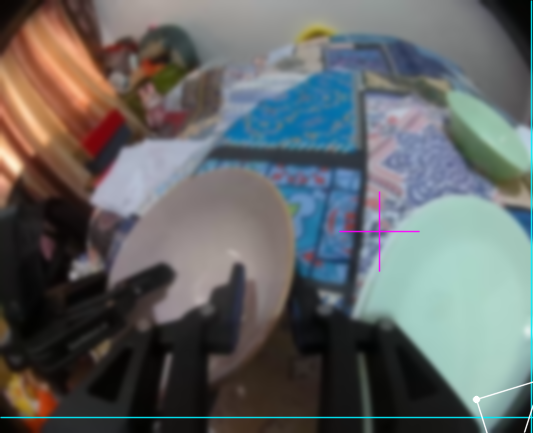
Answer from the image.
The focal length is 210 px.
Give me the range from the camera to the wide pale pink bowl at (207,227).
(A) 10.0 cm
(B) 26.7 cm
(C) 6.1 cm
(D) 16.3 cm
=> D
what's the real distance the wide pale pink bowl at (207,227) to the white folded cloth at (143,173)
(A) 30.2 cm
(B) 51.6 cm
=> B
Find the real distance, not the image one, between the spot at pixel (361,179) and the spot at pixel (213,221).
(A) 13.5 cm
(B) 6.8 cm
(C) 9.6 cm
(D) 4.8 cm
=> A
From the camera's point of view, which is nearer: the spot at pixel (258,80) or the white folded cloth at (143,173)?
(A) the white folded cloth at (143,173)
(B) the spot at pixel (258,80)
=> B
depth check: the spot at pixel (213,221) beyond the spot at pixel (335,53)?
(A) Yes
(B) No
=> B
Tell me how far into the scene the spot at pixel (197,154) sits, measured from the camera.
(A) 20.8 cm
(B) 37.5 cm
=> B
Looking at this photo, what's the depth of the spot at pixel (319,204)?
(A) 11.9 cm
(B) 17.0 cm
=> B
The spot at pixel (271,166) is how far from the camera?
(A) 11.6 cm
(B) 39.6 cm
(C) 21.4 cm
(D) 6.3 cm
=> C
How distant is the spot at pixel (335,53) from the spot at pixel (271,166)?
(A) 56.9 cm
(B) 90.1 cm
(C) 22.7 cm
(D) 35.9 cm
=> A
